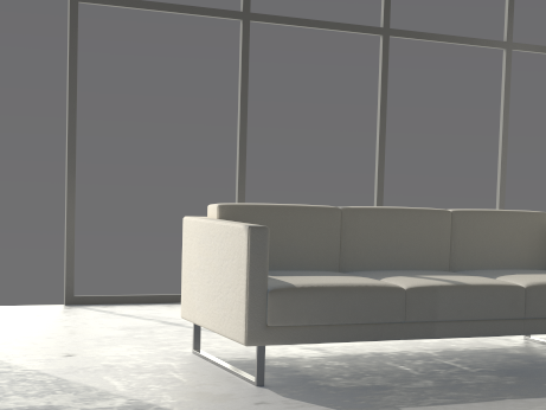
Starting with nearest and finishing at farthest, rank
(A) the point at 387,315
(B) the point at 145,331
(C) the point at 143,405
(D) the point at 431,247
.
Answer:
(C) the point at 143,405
(A) the point at 387,315
(D) the point at 431,247
(B) the point at 145,331

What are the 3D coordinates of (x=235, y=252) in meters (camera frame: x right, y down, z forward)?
(-0.14, 0.18, 3.93)

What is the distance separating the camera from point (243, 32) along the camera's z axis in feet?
21.2

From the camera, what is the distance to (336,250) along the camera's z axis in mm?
4600

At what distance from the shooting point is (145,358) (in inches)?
173

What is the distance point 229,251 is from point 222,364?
20.3 inches

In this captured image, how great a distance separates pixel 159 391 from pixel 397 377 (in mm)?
962

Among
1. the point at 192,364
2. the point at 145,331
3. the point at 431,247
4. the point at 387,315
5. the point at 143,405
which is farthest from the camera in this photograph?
the point at 145,331

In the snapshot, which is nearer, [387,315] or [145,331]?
[387,315]

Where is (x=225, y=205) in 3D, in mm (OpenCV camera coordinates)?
(-194, 5, 4410)

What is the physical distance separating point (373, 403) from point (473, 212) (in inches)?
60.6

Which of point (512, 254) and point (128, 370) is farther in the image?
point (512, 254)

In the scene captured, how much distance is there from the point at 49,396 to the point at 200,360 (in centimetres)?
89

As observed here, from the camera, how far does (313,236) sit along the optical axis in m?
4.55

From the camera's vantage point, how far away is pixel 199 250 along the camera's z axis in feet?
14.2

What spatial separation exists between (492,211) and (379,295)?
3.75 ft

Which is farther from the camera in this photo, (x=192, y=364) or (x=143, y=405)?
(x=192, y=364)

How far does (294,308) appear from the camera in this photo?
12.7 ft

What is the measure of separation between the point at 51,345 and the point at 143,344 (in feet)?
1.31

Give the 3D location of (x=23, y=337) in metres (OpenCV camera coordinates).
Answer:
(-1.14, 0.61, 4.91)

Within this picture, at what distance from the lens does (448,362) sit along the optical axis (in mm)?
4480

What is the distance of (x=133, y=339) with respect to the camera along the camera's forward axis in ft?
16.1

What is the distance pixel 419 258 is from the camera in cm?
475
